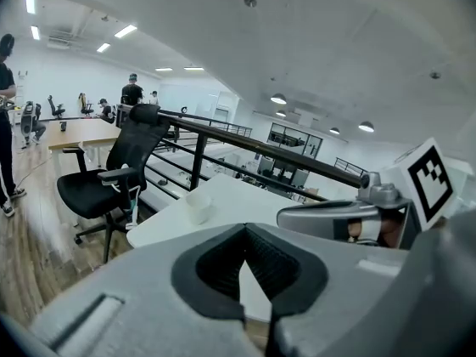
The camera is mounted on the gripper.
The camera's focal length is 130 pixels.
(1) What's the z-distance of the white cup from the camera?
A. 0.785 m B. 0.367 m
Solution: B
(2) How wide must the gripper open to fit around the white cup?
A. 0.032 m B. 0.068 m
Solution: B
